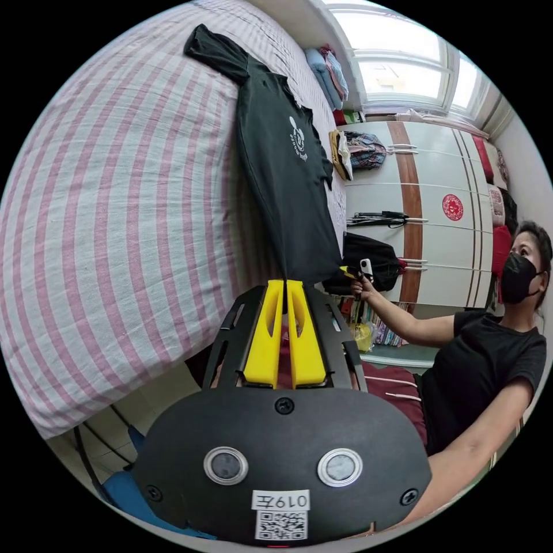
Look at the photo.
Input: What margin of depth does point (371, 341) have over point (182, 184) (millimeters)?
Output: 1972 mm
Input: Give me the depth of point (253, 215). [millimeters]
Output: 333 mm
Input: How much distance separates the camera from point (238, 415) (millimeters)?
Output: 43 mm
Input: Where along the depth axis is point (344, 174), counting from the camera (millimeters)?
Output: 1233 mm
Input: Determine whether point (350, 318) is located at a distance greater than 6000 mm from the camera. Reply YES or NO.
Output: NO
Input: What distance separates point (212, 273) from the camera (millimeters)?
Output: 260 mm
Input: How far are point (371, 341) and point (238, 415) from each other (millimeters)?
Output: 2709 mm
